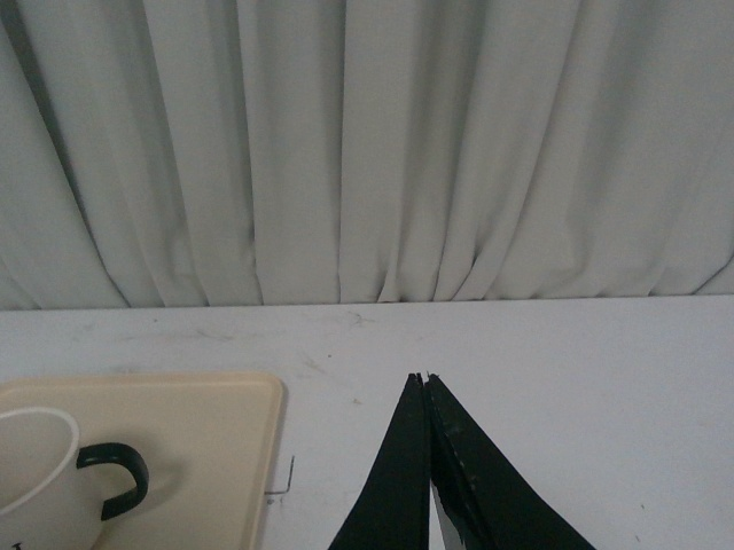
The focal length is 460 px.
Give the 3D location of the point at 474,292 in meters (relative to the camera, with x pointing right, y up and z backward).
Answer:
(0.142, -0.017, -0.610)

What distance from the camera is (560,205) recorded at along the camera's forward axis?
1.738ft

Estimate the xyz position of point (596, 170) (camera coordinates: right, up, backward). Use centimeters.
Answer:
(25.7, 12.4, -50.9)

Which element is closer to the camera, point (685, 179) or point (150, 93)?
point (150, 93)

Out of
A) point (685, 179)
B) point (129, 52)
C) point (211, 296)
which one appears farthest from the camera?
point (211, 296)

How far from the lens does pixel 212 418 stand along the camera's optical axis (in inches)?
17.42

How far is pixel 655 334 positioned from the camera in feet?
1.836

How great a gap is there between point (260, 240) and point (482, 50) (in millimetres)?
308

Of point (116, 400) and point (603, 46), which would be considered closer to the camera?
point (603, 46)

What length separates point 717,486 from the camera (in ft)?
1.243

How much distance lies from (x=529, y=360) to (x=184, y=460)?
0.372 metres

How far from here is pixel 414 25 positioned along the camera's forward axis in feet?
1.328

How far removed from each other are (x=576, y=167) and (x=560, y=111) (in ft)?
0.229

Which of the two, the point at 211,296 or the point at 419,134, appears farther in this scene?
the point at 211,296

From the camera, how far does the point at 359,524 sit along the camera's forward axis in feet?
0.197

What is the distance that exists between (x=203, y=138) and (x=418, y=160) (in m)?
0.224

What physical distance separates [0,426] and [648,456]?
0.527 metres

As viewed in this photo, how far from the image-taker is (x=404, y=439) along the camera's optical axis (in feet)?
0.252

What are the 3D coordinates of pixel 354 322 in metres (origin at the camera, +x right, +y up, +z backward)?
(-0.016, -0.054, -0.585)

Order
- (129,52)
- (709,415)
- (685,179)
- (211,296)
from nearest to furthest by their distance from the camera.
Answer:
(129,52) < (709,415) < (685,179) < (211,296)

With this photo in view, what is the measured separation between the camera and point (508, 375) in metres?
0.499

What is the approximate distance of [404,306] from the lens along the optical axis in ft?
2.021

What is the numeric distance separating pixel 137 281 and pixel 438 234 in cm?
38.5
